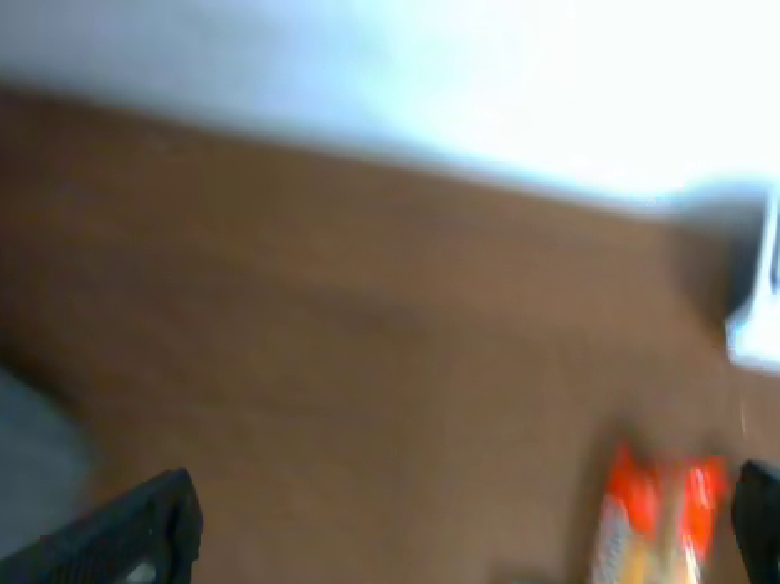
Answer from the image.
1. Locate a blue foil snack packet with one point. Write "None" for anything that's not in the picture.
None
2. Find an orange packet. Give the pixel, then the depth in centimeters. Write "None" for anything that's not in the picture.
(x=661, y=519), 40.0 centimetres
